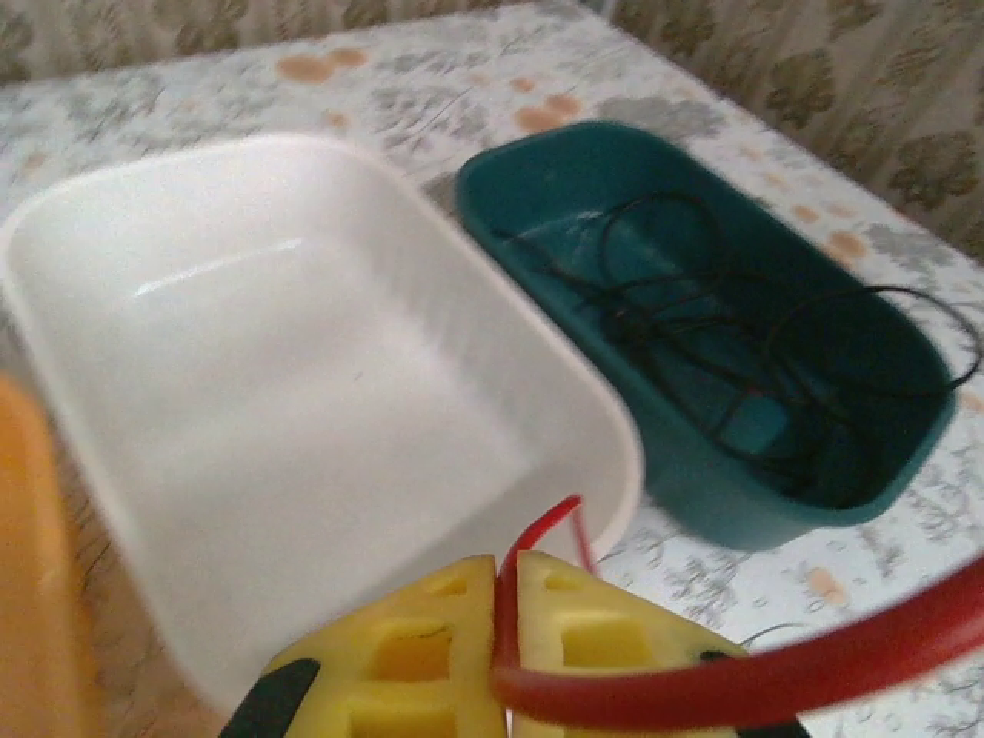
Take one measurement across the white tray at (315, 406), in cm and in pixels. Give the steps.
True size ≈ 16.3 cm
Edges: (84, 471), (519, 290)
Apparent size = √((519 − 84)² + (471 − 290)²) = 471 px
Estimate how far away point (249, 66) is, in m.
0.431
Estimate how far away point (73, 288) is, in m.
0.245
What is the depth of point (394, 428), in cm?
27.3
